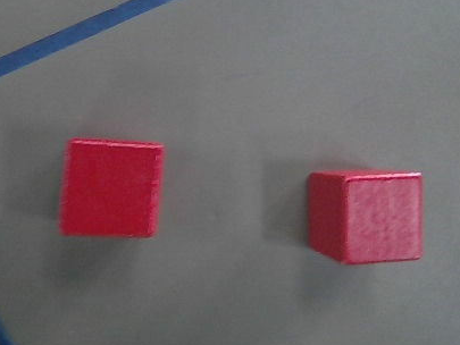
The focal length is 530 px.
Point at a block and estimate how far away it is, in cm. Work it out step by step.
Position in the image: (366, 211)
Edge pixels: (309, 217), (420, 217)
Apparent span = 420 - 309 = 111 px
Real span ≈ 5.9 cm
Depth = focal length * real span / apparent span = 530 * 5.9 / 111 = 28.2 cm
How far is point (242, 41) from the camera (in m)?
0.299
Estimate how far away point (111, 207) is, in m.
0.257
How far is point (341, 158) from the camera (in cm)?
30.8
